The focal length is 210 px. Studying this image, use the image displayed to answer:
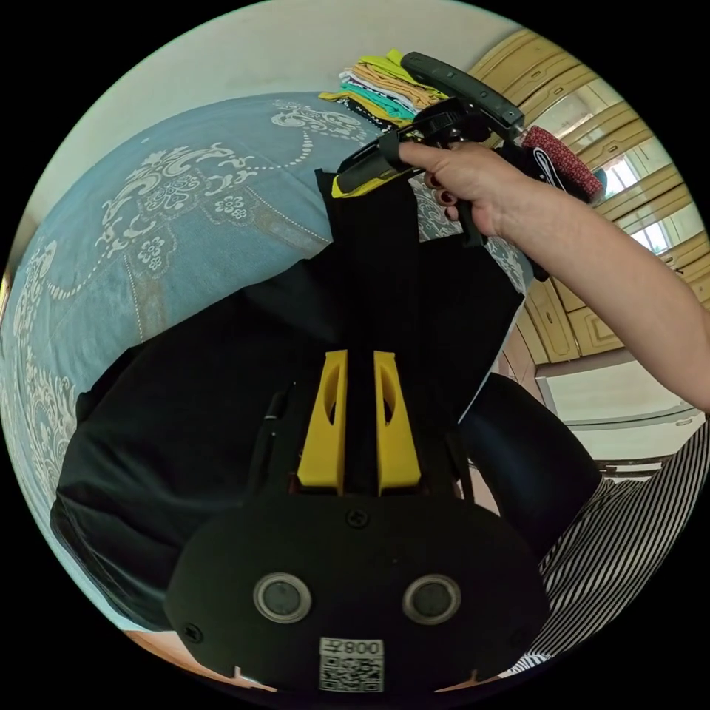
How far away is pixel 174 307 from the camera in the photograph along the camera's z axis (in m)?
0.250

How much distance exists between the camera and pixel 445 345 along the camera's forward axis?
37.8cm

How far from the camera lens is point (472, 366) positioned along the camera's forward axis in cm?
39.0

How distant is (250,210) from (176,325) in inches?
10.07

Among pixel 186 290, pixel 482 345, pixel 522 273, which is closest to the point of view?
pixel 186 290

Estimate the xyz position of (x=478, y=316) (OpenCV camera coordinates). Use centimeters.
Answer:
(28.3, -10.1, 42.8)

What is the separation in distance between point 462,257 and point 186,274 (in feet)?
1.991

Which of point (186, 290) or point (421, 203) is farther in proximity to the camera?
point (421, 203)

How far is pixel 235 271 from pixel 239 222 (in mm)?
114

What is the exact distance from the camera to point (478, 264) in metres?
0.480

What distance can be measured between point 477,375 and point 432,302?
17.7 centimetres

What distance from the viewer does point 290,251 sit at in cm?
32.4

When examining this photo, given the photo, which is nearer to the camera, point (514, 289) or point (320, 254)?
point (320, 254)

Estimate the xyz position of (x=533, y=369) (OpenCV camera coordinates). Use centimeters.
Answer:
(208.8, 10.7, 192.9)

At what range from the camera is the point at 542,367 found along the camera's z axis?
1846 millimetres

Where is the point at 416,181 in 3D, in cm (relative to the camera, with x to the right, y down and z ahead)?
(18.6, -55.6, 48.9)

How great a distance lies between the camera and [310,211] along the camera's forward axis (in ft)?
1.146

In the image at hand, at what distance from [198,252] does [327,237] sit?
0.783 ft

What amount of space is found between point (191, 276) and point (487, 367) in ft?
1.952

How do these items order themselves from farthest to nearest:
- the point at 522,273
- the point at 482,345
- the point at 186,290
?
1. the point at 522,273
2. the point at 482,345
3. the point at 186,290

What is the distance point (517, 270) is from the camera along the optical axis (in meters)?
0.575

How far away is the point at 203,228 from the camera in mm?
277

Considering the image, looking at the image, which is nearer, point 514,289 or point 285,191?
point 285,191
